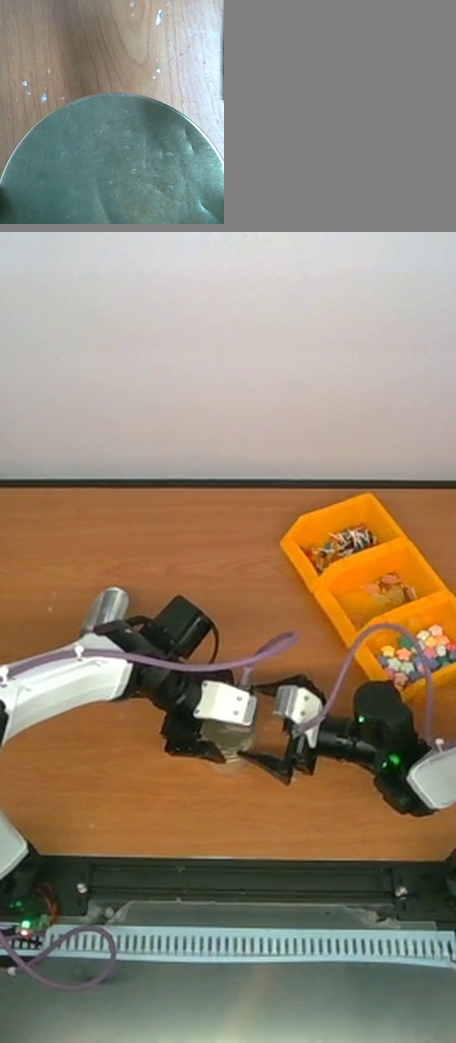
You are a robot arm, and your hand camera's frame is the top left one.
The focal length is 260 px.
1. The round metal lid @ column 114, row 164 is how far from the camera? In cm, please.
Approx. 9.0 cm.
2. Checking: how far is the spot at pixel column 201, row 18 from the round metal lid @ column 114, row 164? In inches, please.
Approx. 4.8 in.
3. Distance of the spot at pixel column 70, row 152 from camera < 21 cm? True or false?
True.
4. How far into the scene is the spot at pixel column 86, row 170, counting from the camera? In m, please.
Approx. 0.090 m.
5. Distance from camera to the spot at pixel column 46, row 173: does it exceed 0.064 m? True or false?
True.
